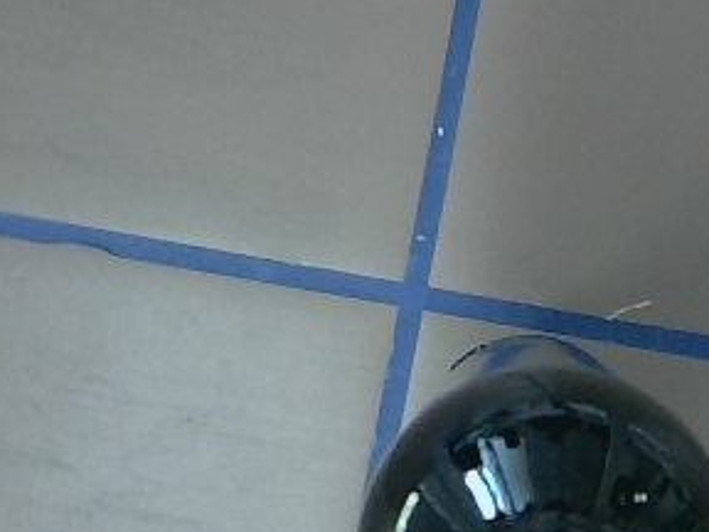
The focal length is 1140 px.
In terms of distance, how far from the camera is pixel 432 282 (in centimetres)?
45.3

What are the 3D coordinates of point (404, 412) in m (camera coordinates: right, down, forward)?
(0.020, 0.059, 0.456)

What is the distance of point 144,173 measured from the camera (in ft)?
1.522

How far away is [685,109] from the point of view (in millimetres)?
438

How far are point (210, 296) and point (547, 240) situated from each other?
0.447 ft

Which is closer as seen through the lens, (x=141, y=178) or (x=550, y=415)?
(x=550, y=415)

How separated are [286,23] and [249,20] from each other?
0.015m

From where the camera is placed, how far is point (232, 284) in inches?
18.19

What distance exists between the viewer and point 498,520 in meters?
0.193

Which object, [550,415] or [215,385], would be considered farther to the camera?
[215,385]

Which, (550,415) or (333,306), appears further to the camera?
(333,306)

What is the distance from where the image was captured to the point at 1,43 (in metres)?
0.468

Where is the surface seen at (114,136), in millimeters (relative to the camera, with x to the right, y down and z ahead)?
(-95, -52, 465)

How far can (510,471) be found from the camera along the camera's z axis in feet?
0.650

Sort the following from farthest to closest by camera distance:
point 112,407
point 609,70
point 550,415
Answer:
point 112,407 > point 609,70 > point 550,415

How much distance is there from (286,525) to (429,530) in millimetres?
271

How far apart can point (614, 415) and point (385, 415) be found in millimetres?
258

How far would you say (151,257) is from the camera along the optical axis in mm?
465

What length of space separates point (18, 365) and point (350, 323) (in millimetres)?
134

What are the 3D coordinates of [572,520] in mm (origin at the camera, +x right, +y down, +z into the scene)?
(36, 42, 185)

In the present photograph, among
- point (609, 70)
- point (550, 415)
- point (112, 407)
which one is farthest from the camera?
point (112, 407)

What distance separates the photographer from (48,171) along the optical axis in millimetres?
468

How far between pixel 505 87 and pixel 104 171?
0.163 meters
